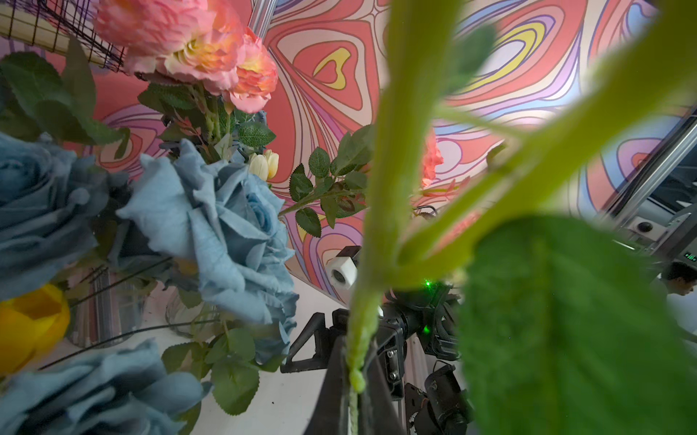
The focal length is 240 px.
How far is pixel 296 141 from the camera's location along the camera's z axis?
708 millimetres

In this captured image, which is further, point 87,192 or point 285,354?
point 285,354

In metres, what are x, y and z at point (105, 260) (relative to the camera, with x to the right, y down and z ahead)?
(-0.134, 0.024, 0.134)

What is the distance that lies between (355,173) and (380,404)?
239mm

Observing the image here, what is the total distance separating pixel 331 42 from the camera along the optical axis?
63.4 cm

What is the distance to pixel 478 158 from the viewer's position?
25.13 inches

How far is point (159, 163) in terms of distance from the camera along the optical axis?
114 millimetres

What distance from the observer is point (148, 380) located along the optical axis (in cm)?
10.0

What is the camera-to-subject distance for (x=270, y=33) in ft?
2.155

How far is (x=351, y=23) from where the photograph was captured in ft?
2.023

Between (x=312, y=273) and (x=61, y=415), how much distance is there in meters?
0.726

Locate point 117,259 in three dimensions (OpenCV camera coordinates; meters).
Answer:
(-0.129, 0.024, 0.135)

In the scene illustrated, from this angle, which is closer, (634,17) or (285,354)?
(285,354)

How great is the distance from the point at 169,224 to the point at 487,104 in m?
0.706

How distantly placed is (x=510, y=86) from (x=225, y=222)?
716 mm

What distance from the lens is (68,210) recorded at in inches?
4.37

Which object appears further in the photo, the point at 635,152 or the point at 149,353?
the point at 635,152
